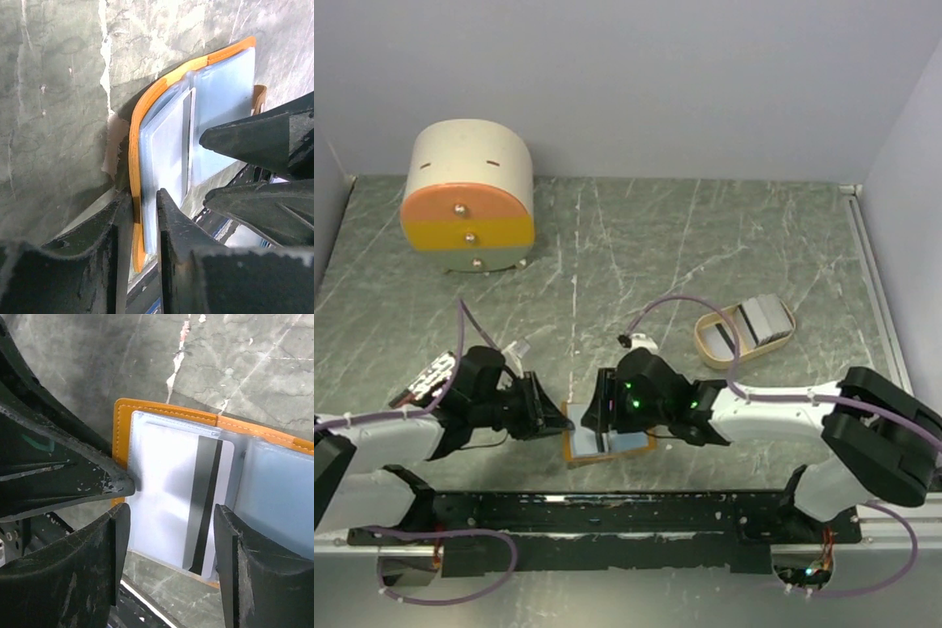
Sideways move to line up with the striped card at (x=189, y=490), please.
Right by 9 mm

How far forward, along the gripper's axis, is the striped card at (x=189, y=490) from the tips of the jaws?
17 mm

